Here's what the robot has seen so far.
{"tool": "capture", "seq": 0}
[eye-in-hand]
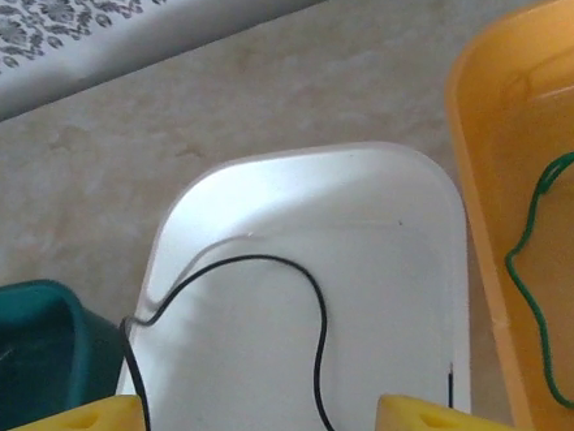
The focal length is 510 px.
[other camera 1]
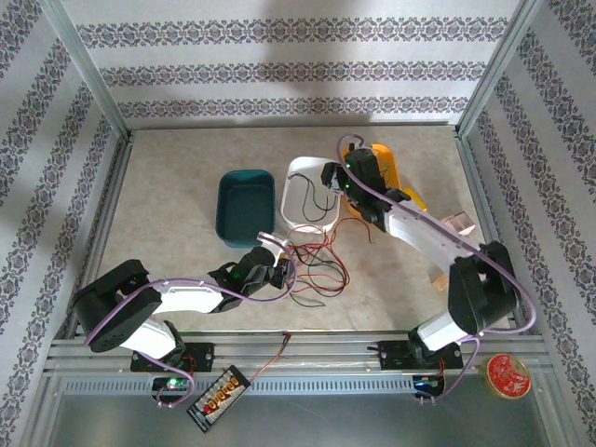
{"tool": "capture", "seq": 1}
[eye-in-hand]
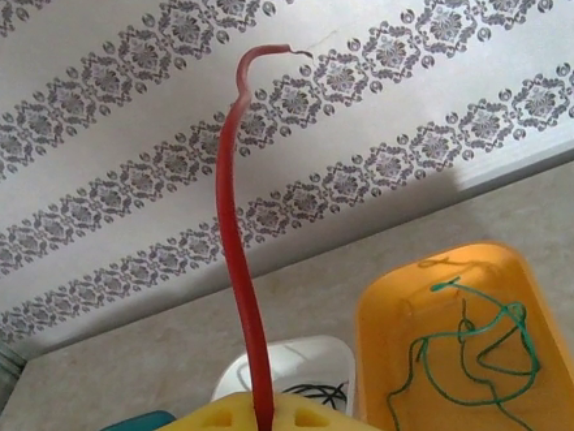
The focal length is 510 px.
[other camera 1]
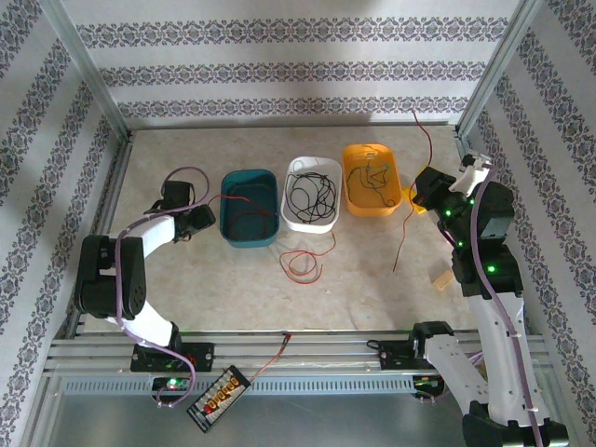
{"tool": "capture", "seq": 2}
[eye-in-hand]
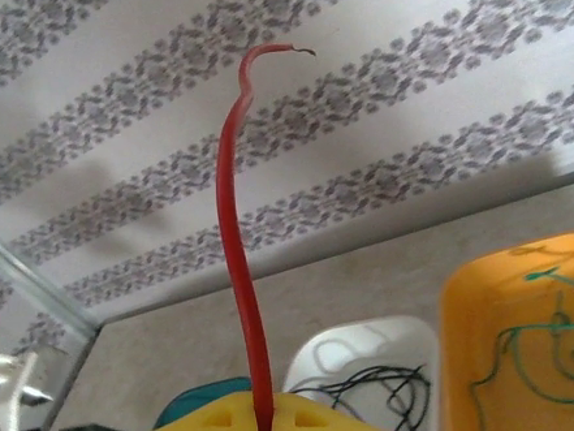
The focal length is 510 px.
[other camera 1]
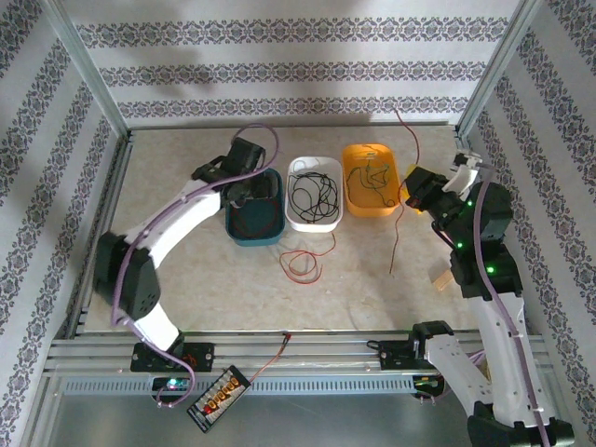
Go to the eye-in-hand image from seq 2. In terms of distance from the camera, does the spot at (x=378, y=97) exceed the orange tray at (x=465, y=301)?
yes

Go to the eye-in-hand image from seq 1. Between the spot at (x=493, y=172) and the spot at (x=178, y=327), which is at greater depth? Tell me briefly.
Looks like the spot at (x=178, y=327).

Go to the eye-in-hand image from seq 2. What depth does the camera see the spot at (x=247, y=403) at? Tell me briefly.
Around 84mm.

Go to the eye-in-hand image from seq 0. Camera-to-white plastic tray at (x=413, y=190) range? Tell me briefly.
263mm.

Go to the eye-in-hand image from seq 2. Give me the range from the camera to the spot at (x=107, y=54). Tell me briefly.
Looks like 624mm.

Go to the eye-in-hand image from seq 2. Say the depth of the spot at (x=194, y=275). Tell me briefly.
About 878mm from the camera.

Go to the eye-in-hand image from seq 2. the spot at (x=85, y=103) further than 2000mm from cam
no

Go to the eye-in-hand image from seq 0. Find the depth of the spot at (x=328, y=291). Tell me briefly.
Approximately 298mm.

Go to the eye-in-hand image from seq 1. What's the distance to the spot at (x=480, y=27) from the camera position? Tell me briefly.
Roughly 536mm.

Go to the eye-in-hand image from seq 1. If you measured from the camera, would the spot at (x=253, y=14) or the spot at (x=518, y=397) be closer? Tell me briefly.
Going with the spot at (x=518, y=397).

